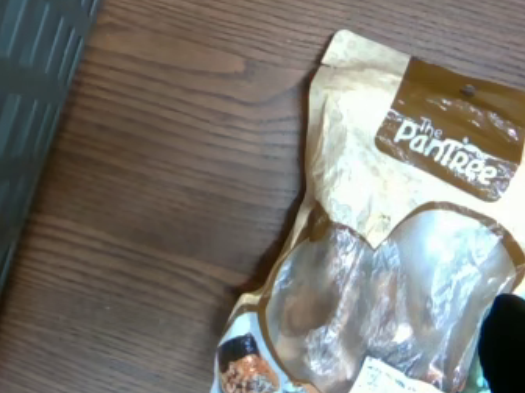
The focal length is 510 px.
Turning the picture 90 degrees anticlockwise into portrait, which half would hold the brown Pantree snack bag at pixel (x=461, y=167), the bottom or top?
top
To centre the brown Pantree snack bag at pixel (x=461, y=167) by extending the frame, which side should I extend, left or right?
right
